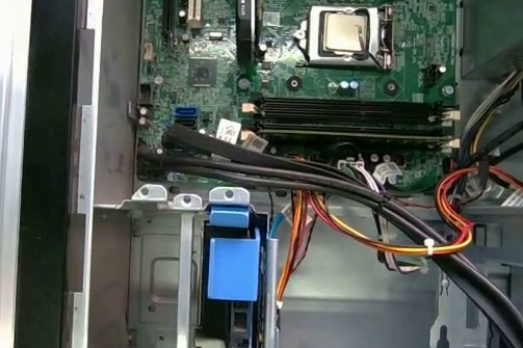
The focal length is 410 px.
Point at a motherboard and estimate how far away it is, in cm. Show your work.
Position in the image: (313, 53)
Edges: (140, 69), (455, 69)
Size in pixels = 455 - 140 = 315 px
True size ≈ 24.6 cm
Depth = focal length * true size / size in pixels = 410 * 24.6 / 315 = 32.0 cm
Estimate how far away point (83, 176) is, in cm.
16.7
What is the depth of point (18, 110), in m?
0.338
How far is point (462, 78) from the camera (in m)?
0.327
